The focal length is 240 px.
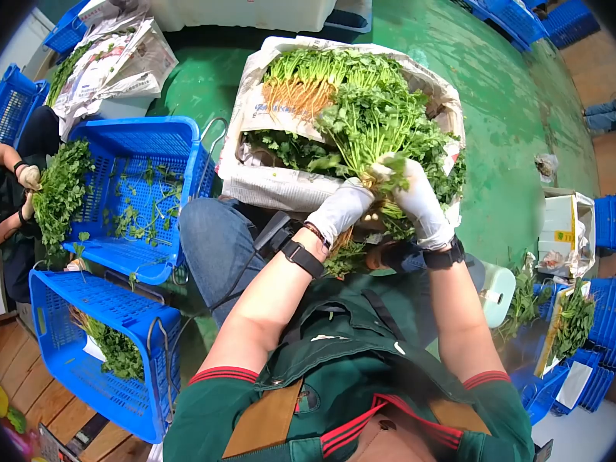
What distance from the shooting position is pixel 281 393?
159mm

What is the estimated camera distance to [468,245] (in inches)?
33.08

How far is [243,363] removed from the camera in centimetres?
20.5

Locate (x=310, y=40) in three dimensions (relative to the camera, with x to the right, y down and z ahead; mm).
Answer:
(4, -520, 492)

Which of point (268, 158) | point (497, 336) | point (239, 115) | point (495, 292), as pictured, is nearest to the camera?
point (239, 115)

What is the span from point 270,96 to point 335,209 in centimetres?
31.1

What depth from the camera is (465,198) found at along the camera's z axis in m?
0.851

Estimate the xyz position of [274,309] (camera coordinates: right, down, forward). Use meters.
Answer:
(-0.043, 0.101, 0.292)

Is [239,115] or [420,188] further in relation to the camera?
[239,115]

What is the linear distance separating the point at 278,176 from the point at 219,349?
35.8 centimetres

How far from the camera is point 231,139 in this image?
1.565 feet

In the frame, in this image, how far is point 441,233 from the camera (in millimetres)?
278

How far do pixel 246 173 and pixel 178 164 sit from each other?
47.5cm

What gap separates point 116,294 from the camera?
56.7 centimetres

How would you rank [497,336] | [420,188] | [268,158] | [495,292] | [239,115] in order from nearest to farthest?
1. [420,188]
2. [239,115]
3. [268,158]
4. [495,292]
5. [497,336]

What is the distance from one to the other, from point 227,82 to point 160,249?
28.10 inches

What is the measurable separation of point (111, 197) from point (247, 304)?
0.918 meters

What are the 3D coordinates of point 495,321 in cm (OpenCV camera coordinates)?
(77.1, 36.6, 69.1)

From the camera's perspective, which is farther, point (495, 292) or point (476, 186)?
point (476, 186)

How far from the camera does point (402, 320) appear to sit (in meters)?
0.430

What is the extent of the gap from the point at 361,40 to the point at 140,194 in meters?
1.181

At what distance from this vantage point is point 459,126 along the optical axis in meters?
0.518

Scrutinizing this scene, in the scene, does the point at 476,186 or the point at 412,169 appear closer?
the point at 412,169
